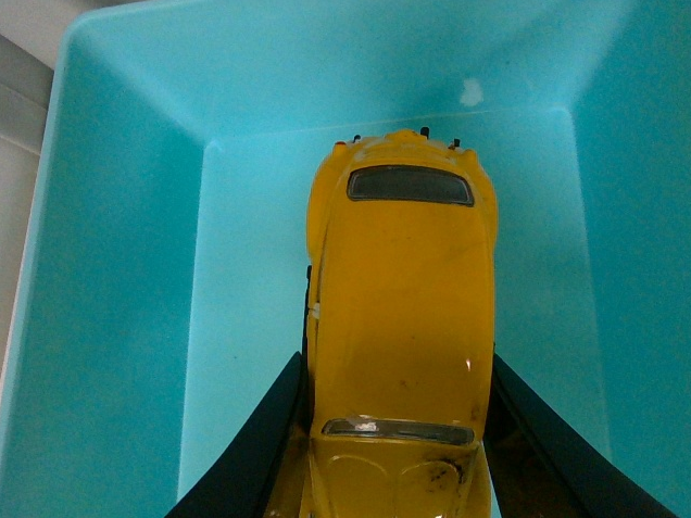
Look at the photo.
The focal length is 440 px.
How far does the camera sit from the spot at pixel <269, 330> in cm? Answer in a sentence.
Seen from the camera, the spot at pixel <269, 330> lies at a depth of 24.7 centimetres.
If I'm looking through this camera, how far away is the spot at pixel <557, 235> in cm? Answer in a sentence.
The range from the camera to the spot at pixel <557, 235> is 22.2 centimetres.
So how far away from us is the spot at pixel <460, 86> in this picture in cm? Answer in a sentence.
The range from the camera to the spot at pixel <460, 86> is 22.3 centimetres.
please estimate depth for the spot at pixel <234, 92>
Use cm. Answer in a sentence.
From the viewpoint of this photo, the spot at pixel <234, 92> is 23.8 centimetres away.
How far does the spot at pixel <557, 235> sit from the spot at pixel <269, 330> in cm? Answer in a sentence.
The straight-line distance between the spot at pixel <269, 330> and the spot at pixel <557, 235> is 16.3 centimetres.
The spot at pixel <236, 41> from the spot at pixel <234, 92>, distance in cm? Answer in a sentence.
The 3D distance between the spot at pixel <236, 41> and the spot at pixel <234, 92> comes to 4.2 centimetres.
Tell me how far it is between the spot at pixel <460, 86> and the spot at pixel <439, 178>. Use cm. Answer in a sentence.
The vector from the spot at pixel <460, 86> to the spot at pixel <439, 178> has a length of 16.3 centimetres.
